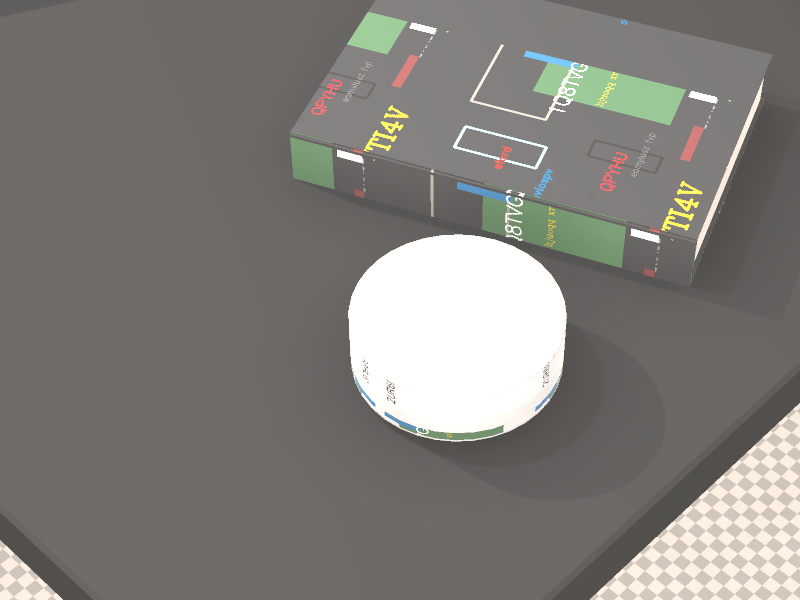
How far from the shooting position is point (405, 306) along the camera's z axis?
71.3 cm

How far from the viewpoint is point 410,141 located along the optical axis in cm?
78.7

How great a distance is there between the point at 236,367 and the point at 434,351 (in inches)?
3.54

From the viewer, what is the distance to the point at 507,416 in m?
0.70

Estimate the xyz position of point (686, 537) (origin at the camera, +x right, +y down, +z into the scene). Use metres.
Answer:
(0.251, 0.208, 1.605)

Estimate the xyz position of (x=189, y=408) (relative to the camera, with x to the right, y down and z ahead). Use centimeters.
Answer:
(-8.3, 4.3, 72.6)

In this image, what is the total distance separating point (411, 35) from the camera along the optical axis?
2.736 feet

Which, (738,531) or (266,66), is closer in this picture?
(266,66)

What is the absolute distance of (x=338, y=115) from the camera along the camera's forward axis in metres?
0.80

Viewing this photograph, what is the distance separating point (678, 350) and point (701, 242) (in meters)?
0.06

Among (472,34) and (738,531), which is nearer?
(472,34)

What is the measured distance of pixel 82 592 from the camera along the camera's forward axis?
0.68 meters

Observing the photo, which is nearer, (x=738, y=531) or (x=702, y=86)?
(x=702, y=86)

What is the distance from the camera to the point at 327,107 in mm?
802

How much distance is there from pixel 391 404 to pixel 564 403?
71 mm

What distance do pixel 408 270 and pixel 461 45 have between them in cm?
14.8

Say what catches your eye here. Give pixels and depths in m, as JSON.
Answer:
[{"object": "can", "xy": [457, 337], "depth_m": 0.702}]

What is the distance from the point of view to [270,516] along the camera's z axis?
0.69 m
